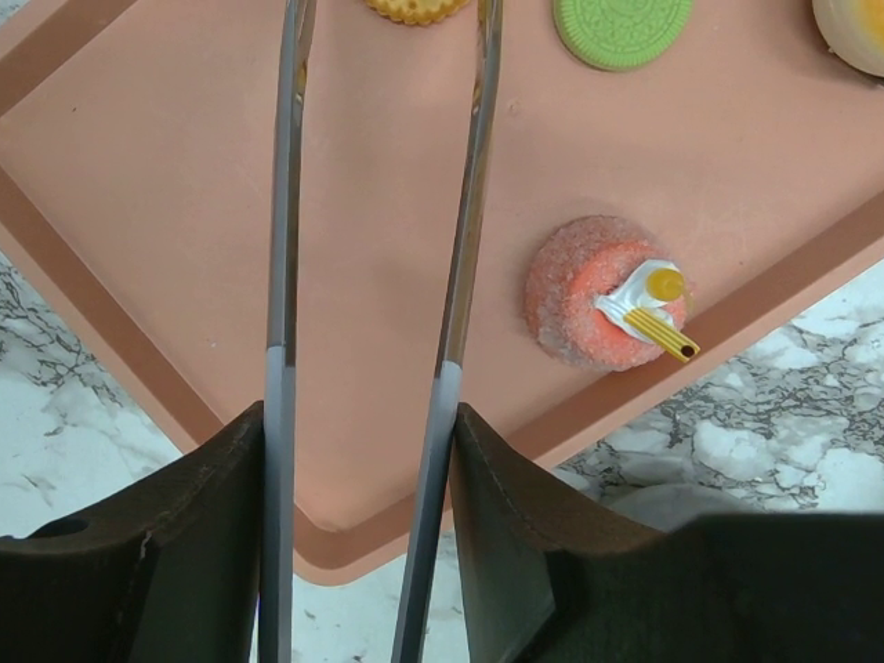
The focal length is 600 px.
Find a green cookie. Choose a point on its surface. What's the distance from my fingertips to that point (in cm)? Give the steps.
Where the fingertips would meet: at (361, 414), depth ≈ 14.9 cm
Green cookie: at (623, 28), depth ≈ 19.7 cm
Forward = object depth − fingertip depth = 19.7 − 14.9 = 4.8 cm
Right of the fingertips ≈ 8.4 cm
Down from the fingertips ≈ -12.2 cm
Distance = √(forward² + right² + down²) = √(4.8² + 8.4² + (-12.2)²) = 15.6 cm
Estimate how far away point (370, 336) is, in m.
0.23
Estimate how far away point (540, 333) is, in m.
0.21
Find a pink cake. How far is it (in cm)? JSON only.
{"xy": [594, 290], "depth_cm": 19.5}
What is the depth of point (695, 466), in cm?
26.2
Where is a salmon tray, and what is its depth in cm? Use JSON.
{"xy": [147, 207], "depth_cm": 21.9}
